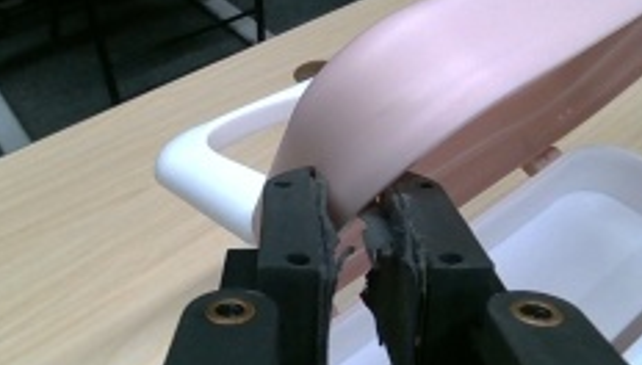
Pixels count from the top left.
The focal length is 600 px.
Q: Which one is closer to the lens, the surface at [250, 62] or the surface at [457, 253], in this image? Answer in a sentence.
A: Comparing the surface at [250, 62] with the surface at [457, 253], the nearer to the camera is the surface at [457, 253].
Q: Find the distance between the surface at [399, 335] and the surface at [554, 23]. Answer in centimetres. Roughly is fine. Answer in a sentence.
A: The distance separating the surface at [399, 335] and the surface at [554, 23] is roughly 6 centimetres.
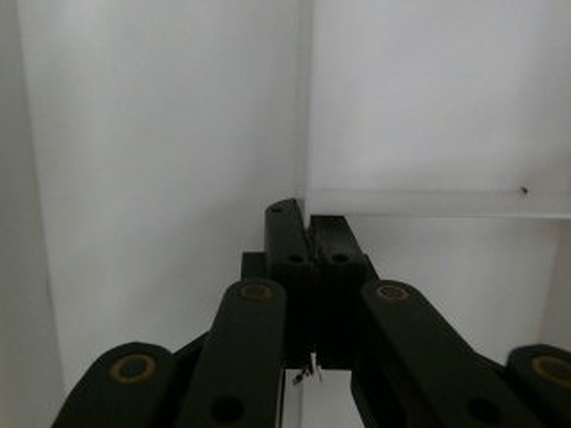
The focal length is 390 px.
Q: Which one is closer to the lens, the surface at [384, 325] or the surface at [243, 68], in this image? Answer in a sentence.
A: Comparing the surface at [384, 325] with the surface at [243, 68], the nearer to the camera is the surface at [384, 325].
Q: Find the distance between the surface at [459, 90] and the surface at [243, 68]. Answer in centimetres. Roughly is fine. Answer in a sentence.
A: The distance separating the surface at [459, 90] and the surface at [243, 68] is roughly 7 centimetres.
